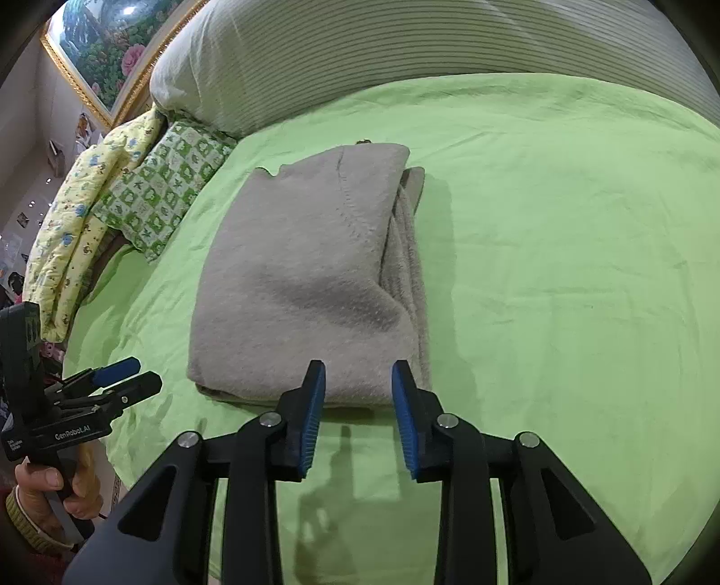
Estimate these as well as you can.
**Question:** Tell me the distance from the viewpoint to the spot at column 141, row 295. Use metres. Round it. Answer in JSON.
**Answer:** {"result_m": 0.39}

**Question:** Distance of the spot at column 224, row 425 relative to the spot at column 141, row 295 (metres)? Round it. Answer in JSON.
**Answer:** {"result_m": 0.34}

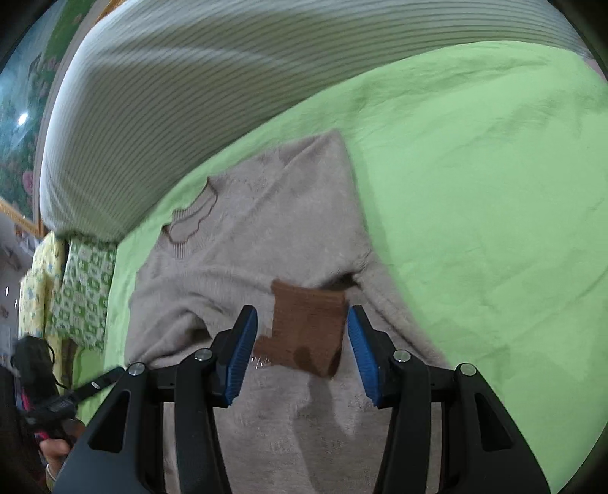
**Question:** Tell me the distance from the viewpoint to the spot at column 314, row 373. Use metres. Round it. Answer in JSON.
**Answer:** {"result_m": 0.17}

**Question:** Distance of the spot at column 314, row 373 relative to the spot at column 442, row 257 (metres)? Round it. Answer in JSON.
**Answer:** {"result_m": 0.14}

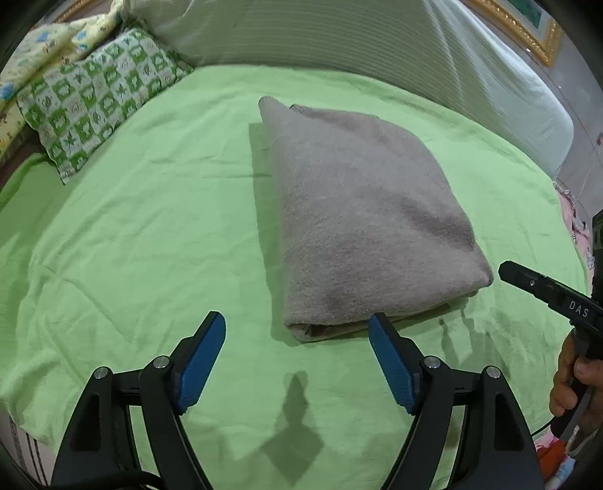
**Question:** Tell me the distance from the viewpoint to the spot at column 331, row 124. Use metres. Round it. Answer in JSON.
**Answer:** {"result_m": 0.28}

**Question:** Distance of the spot at column 391, row 351 relative to the spot at column 331, row 124 (metres)? Round it. Answer in JSON.
**Answer:** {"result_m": 0.29}

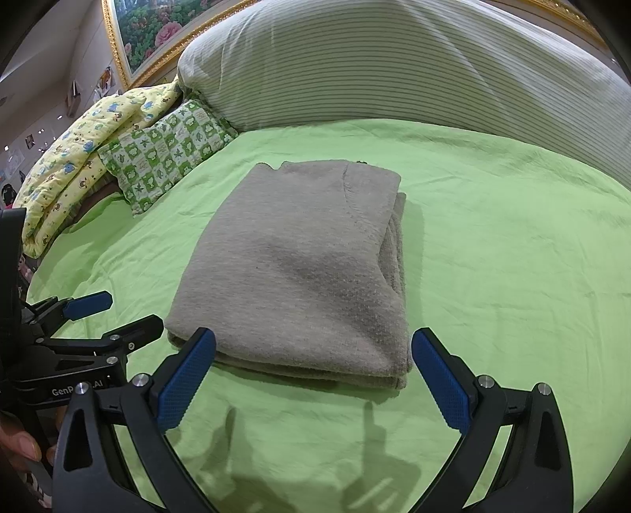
**Question:** Tell me the distance from the viewpoint to the spot at column 395, row 190. Use metres. Round it. Answer in JSON.
**Answer:** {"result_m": 0.26}

**Question:** Distance of the spot at column 196, row 110 relative to the spot at column 273, row 411 (metres)? Round it. Answer in JSON.
**Answer:** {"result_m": 0.69}

